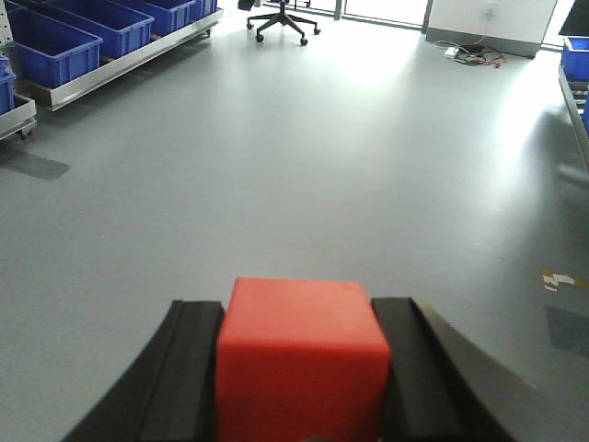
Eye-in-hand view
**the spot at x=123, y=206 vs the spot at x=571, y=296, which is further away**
spot at x=123, y=206

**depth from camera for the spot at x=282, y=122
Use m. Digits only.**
2.49

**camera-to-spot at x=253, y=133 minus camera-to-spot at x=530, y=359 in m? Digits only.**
1.03

